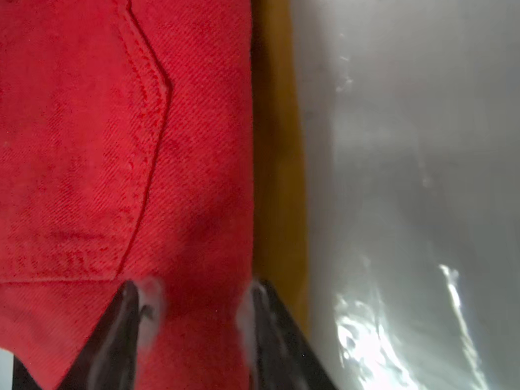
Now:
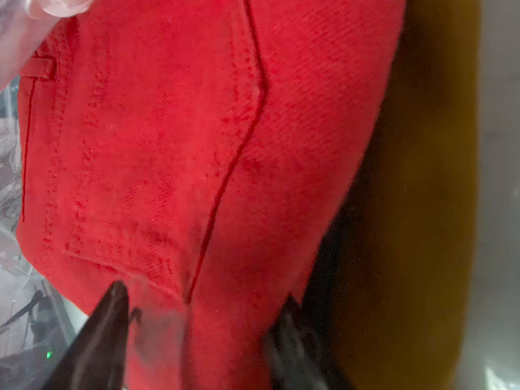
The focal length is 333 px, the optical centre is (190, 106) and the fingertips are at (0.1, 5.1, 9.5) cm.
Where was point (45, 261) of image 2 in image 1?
out of view
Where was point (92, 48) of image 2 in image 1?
out of view
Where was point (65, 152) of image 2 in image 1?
out of view
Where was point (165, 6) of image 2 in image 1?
[51, 22]
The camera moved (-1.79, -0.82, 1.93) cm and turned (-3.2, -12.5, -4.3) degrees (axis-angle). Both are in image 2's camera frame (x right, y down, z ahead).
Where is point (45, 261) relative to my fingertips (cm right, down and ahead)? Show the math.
In image 1: out of view, so can't triangulate
Estimated depth ≈ 18.9 cm
Right of the camera ≈ -8.3 cm
Down from the camera ≈ 8.2 cm
From the fingertips = (right, down, depth) - fingertips = (-8.3, 8.2, 18.9) - (0.1, 5.1, 9.5) = (-8.4, 3.1, 9.4) cm
Between the fingers? no
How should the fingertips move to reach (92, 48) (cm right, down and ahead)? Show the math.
In image 1: out of view, so can't triangulate
Estimated depth ≈ 19.5 cm
Right of the camera ≈ -5.8 cm
Down from the camera ≈ -3.2 cm
From the fingertips = (right, down, depth) - fingertips = (-5.8, -3.2, 19.5) - (0.1, 5.1, 9.5) = (-5.9, -8.3, 10.0) cm
Between the fingers? no
